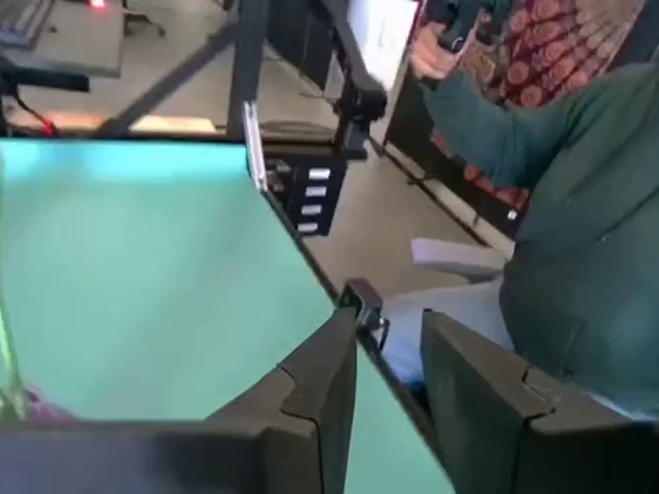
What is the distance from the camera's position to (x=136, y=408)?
384 mm

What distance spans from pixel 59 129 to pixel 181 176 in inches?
7.34

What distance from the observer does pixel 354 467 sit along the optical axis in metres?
0.383

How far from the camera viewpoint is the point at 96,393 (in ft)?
1.274

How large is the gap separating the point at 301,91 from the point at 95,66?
3.432 meters

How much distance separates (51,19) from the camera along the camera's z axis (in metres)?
0.983

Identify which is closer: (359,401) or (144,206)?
(359,401)

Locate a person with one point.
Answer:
(622,275)

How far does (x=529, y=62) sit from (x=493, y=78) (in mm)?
228

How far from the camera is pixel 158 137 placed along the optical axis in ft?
2.501

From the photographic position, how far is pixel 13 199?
22.52 inches

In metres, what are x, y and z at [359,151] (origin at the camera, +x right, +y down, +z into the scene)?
(0.065, -0.206, 0.963)

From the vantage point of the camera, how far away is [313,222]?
39.07 inches

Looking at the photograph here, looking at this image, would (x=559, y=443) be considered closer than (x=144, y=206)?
Yes

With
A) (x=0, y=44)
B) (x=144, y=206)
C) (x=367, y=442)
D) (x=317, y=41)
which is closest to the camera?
(x=367, y=442)

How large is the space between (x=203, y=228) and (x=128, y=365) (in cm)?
24.5

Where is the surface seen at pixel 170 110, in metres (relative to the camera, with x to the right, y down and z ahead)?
(-0.307, -0.266, 0.880)

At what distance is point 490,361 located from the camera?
0.075m
